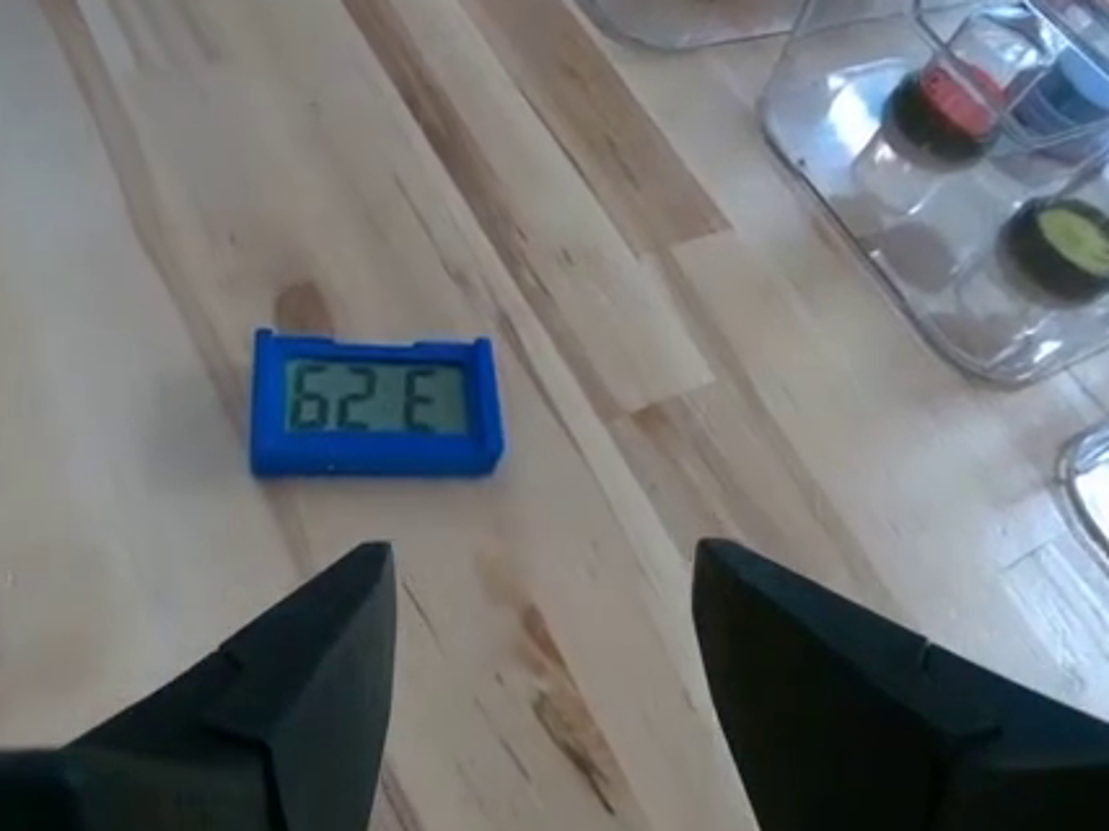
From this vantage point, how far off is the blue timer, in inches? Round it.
8 inches
